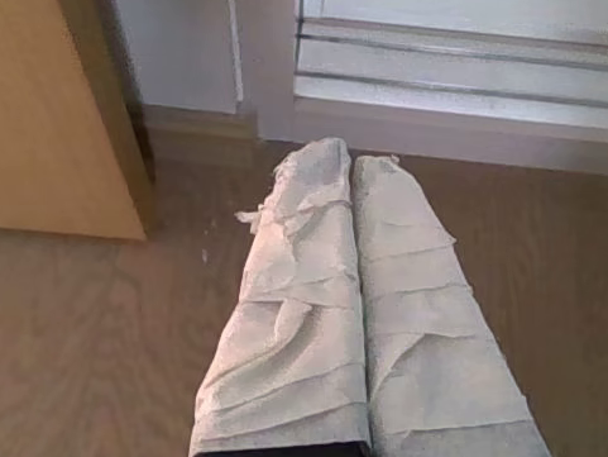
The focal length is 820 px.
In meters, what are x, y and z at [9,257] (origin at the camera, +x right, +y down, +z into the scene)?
(-0.269, 0.026, 0.742)

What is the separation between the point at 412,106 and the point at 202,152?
0.661 feet

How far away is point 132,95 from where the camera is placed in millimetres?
721

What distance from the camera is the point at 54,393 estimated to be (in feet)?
2.286

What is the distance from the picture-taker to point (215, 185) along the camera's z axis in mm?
786

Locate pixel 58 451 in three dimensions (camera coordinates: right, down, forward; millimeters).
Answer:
(-203, 184, 678)

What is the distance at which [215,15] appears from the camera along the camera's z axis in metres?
0.622

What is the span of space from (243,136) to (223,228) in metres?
0.088

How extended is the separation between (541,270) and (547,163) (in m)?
0.111

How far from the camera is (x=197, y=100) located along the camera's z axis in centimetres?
73.0

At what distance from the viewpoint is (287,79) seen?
28.04 inches

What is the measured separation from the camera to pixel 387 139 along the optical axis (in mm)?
800

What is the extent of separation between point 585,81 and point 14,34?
1.750 feet

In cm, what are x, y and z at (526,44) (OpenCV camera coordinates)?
(21.2, -17.6, 79.2)

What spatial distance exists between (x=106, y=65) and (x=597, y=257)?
0.480 metres

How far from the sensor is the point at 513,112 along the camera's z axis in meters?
0.763

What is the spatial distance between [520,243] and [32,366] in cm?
45.2

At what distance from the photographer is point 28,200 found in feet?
2.212
